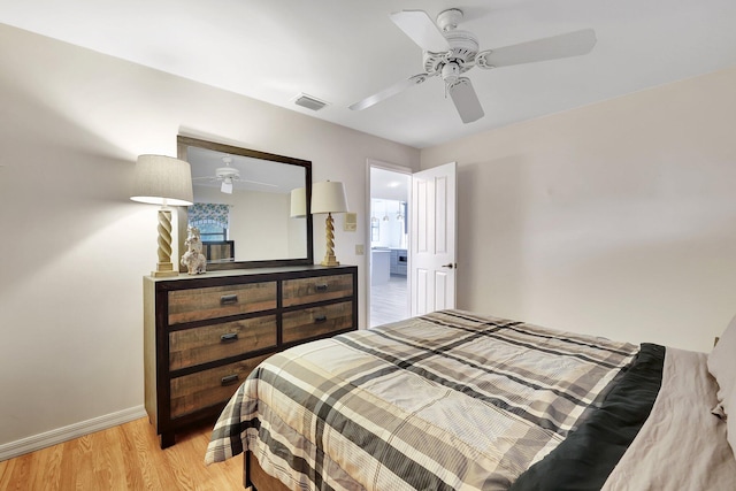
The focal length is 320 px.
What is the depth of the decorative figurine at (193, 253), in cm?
214.3
